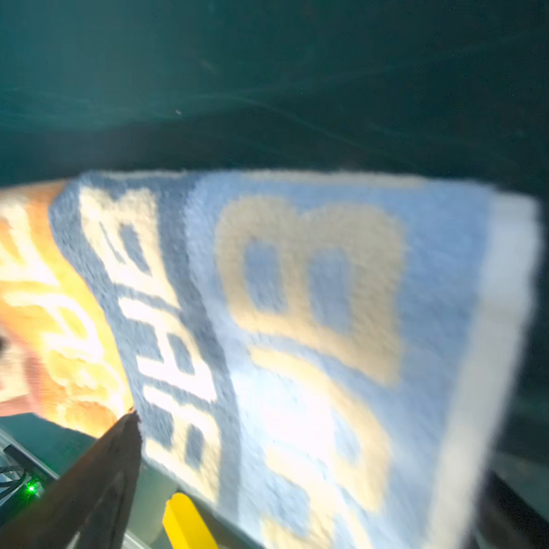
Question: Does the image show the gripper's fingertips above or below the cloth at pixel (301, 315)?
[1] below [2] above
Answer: [1] below

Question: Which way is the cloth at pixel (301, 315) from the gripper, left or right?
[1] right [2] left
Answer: [1] right

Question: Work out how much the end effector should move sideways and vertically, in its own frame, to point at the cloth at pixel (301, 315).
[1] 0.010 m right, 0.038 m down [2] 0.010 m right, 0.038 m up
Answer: [2] 0.010 m right, 0.038 m up

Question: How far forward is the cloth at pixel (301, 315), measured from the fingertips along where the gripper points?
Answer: 0.005 m

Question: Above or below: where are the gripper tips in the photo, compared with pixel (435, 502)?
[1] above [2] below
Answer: [1] above

